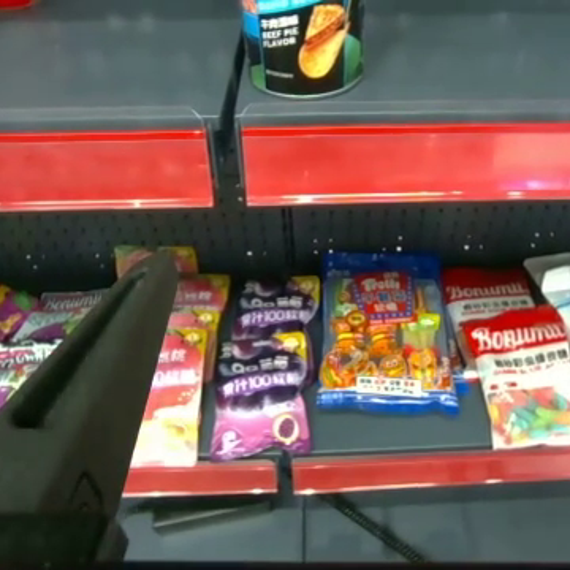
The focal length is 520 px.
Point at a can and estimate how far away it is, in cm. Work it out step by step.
Position in the image: (301, 32)
Endpoints: (246, 49), (361, 49)
Apparent span = 361 - 246 = 115 px
Actual span ≈ 6.0 cm
Depth = focal length × actual span / apparent span = 520 × 6.0 / 115 = 27.1 cm
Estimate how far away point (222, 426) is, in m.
0.562
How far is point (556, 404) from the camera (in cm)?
58.7
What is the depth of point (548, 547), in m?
0.861
